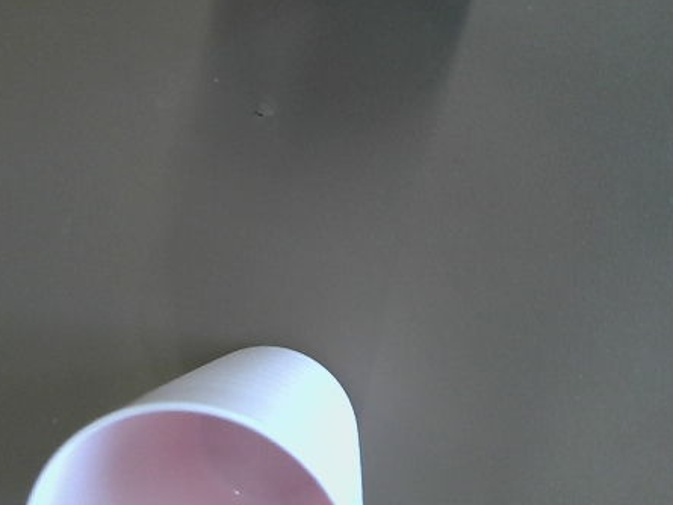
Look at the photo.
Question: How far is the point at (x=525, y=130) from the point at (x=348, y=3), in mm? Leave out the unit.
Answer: 67

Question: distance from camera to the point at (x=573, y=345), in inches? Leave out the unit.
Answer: 8.6

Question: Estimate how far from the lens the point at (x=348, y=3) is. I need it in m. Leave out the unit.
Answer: 0.213

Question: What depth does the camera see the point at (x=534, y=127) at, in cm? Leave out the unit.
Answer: 21.0

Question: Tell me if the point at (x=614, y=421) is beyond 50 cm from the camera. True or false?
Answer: false

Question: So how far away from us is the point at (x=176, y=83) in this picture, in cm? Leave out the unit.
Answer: 22.4

